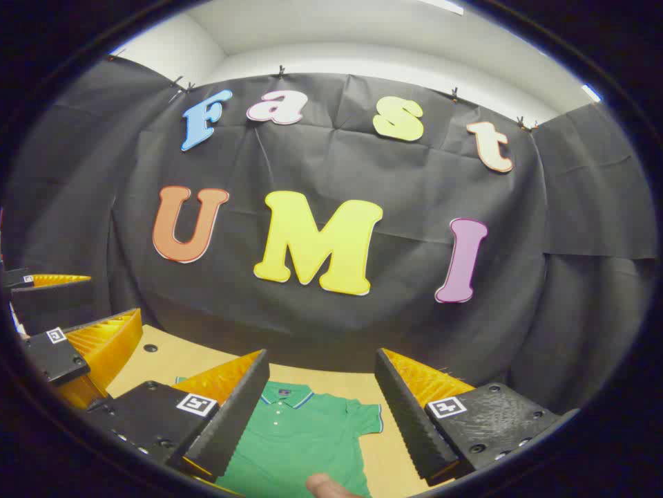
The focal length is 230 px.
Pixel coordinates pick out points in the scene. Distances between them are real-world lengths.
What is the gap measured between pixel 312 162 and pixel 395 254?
0.425 metres

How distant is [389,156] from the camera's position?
67.4cm

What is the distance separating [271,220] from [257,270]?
0.180 meters

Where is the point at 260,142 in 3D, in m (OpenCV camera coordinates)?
(-0.246, -0.428, 0.669)

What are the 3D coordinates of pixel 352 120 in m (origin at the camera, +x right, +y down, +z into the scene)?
(0.081, -0.532, 0.678)

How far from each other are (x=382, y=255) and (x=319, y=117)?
23.81 inches

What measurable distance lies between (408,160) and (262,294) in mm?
694

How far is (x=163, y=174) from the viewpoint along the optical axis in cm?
63.3

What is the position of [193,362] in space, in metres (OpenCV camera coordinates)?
(-0.455, 0.425, 0.531)

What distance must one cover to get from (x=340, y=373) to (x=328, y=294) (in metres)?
0.370

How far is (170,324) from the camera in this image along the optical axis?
0.622 m

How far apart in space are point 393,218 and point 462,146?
47.8cm

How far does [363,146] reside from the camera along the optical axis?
0.677 m

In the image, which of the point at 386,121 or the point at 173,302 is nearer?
the point at 173,302

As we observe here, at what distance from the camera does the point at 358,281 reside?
641mm

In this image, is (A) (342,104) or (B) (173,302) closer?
(B) (173,302)

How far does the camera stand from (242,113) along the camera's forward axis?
676 millimetres

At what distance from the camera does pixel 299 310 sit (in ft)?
2.090

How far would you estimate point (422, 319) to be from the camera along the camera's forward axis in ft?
2.106

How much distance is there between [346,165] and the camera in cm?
67.1
